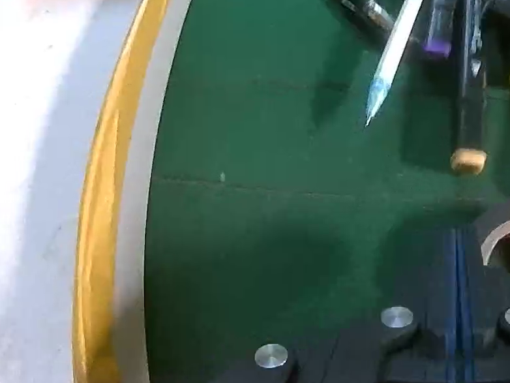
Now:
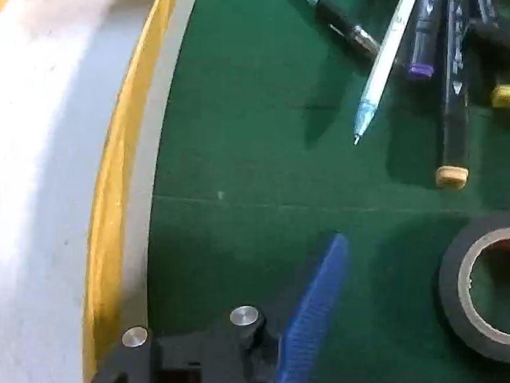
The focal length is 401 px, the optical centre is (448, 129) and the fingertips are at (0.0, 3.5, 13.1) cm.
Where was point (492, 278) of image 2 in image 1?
[507, 269]
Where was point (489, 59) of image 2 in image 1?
[508, 38]
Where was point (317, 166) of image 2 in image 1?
[326, 147]
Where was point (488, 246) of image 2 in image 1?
[505, 236]
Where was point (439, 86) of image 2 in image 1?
[456, 65]
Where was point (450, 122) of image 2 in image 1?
[468, 105]
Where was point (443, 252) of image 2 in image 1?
[458, 241]
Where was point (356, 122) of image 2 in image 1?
[368, 102]
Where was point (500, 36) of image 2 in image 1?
out of view
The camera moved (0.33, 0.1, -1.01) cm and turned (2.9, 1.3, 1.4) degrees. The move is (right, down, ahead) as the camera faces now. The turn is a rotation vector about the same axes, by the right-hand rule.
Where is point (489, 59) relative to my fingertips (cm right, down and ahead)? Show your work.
Same point in image 1: (508, 38)
Lens distortion: small
Corrected for the turn = (508, 38) rotated by (-2.9, -1.3, -1.4) degrees = (496, 58)
Shift in x = 496 - 489 = 7 px, too small to triangulate
Depth ≈ 20.8 cm
Right of the camera = (x - centre x) × depth / focal length = (489 - 448) × 20.8 / 401 = 2.1 cm
Down from the camera = (y - centre y) × depth / focal length = (59 - 129) × 20.8 / 401 = -3.6 cm
From the fingertips = (right, down, depth) - fingertips = (2.1, -3.6, 20.8) - (0.0, 3.5, 13.1) = (2.1, -7.1, 7.7) cm
Would closing now pinch that exact spot? no
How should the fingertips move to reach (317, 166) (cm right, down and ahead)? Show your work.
Same point in image 1: (326, 147)
Lens distortion: small
Corrected for the turn = (326, 147) rotated by (-2.9, -1.3, -1.4) degrees = (316, 171)
Shift in y = 171 - 166 = 5 px, too small to triangulate
Depth ≈ 16.7 cm
Right of the camera ≈ -5.6 cm
Down from the camera ≈ 1.6 cm
From the fingertips = (right, down, depth) - fingertips = (-5.6, 1.6, 16.7) - (0.0, 3.5, 13.1) = (-5.6, -1.9, 3.6) cm
Would closing now pinch that exact spot? no
